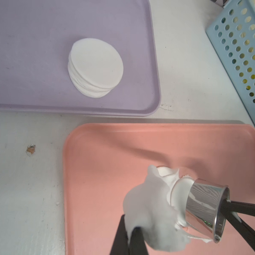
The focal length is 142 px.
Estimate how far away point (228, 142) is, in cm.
28.8
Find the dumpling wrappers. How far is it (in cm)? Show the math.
Position in the image: (95, 66)
Endpoints: (68, 57), (121, 79)
Apparent size = sqrt((121 - 68)^2 + (79 - 57)^2) = 57 px
Real size: about 7.1 cm
Depth = focal length * real size / apparent size = 142 * 7.1 / 57 = 17.7 cm
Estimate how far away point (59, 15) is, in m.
0.218
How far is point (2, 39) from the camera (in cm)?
18.5
